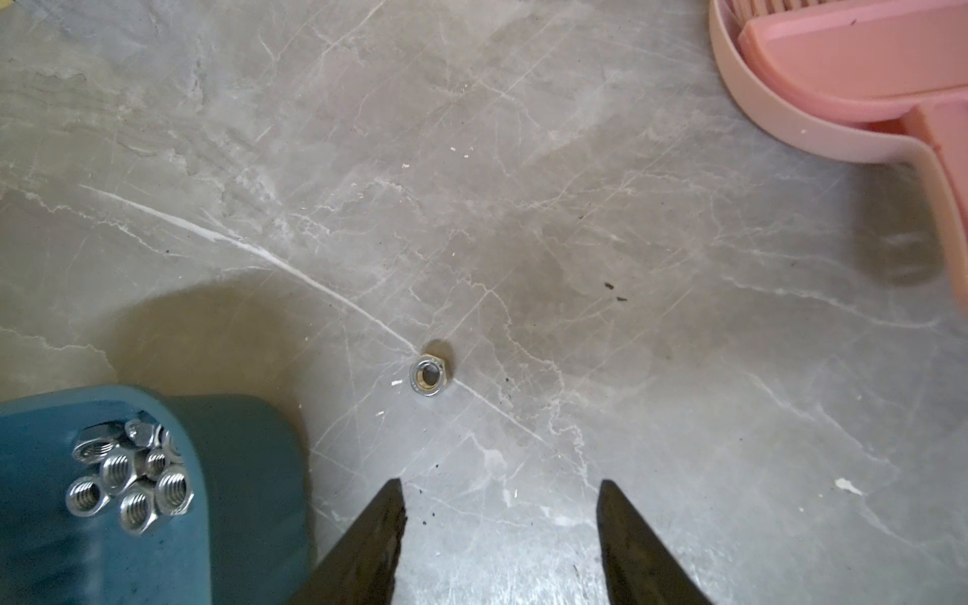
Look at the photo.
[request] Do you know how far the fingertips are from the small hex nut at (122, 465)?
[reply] roughly 23.8 centimetres
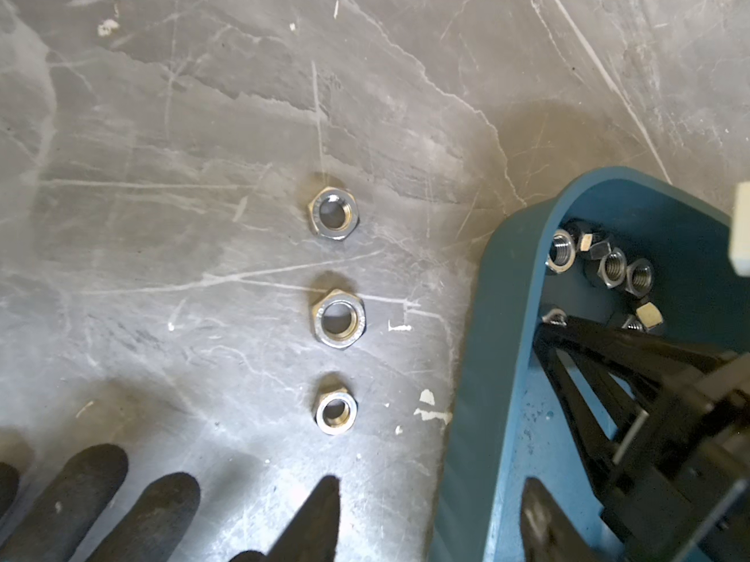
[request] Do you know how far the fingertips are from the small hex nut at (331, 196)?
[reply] roughly 12.3 centimetres
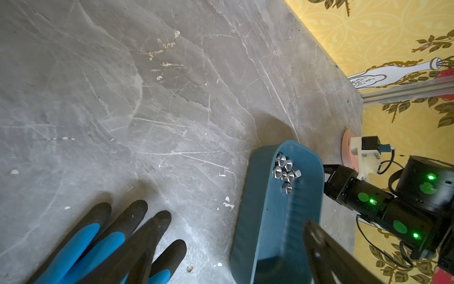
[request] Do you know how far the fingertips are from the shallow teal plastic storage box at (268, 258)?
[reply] roughly 28.5 centimetres
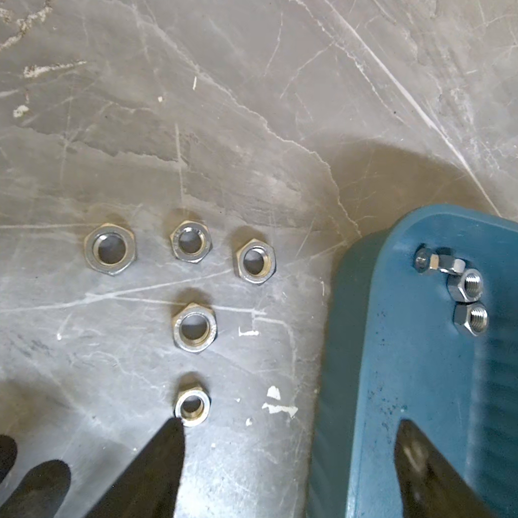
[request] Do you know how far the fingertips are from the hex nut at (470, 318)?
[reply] roughly 21.0 centimetres
